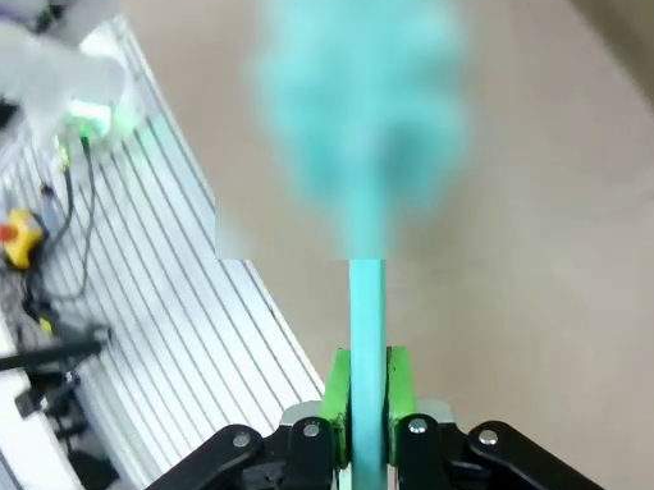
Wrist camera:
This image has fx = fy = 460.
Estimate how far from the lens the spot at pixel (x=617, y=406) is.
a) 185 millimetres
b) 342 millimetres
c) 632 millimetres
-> b)
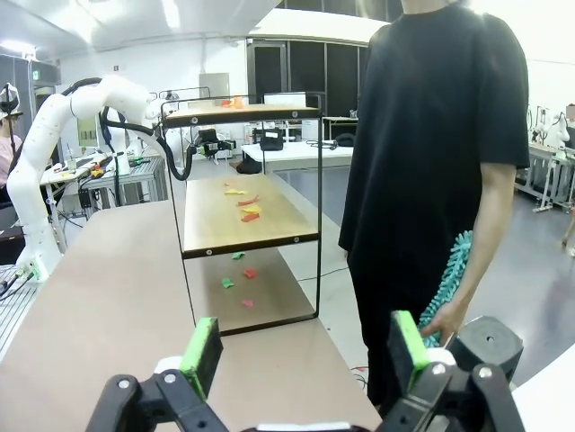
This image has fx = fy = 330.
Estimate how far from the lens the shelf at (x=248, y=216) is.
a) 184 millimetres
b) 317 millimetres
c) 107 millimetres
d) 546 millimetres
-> d)
